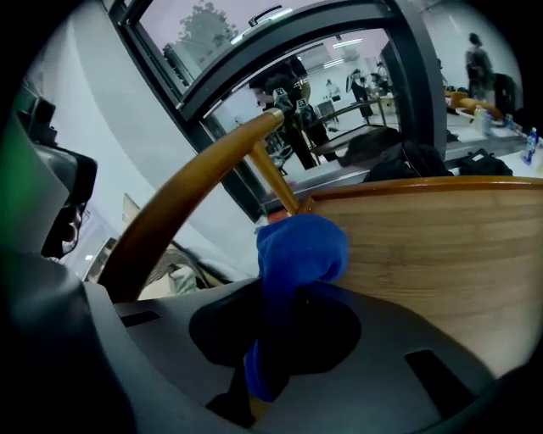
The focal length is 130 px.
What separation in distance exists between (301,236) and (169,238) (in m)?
0.089

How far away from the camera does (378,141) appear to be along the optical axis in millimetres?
463

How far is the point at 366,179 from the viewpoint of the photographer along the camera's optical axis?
44.1 cm

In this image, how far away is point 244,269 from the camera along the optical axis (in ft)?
2.040

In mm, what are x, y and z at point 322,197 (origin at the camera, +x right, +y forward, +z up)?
(67, 179, 27)

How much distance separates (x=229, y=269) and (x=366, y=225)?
0.740 meters

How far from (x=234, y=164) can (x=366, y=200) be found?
15.5 cm

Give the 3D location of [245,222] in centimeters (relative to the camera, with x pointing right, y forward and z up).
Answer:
(-16.5, 66.7, -3.3)

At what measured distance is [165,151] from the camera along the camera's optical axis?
349 millimetres

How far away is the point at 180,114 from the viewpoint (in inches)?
14.87

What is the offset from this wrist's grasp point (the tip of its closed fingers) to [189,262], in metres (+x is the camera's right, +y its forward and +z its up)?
(-0.370, 0.369, -0.147)

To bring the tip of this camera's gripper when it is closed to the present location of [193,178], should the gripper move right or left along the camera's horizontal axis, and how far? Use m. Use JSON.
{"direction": "left", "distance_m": 0.048}

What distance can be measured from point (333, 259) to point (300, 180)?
0.759 m

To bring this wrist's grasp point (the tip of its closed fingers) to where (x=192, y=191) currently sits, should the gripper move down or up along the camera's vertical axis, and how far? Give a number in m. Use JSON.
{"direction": "up", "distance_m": 0.069}

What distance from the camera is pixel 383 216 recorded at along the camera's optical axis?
117 mm

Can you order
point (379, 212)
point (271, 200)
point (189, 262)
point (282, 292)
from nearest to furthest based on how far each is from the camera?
point (282, 292)
point (379, 212)
point (189, 262)
point (271, 200)

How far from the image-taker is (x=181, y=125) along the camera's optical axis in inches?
15.33

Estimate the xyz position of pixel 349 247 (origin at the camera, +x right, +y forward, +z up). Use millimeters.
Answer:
(75, 121, -33)

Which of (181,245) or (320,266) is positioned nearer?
(320,266)

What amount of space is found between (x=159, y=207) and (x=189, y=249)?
77.8 cm

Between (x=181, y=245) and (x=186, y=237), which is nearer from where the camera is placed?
(x=186, y=237)

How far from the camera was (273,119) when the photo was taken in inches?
5.48

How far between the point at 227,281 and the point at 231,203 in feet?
2.173

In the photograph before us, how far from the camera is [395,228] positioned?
102mm

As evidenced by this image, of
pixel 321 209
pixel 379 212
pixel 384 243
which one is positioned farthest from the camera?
pixel 321 209

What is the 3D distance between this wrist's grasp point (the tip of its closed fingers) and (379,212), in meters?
0.137

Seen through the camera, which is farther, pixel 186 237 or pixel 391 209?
pixel 186 237
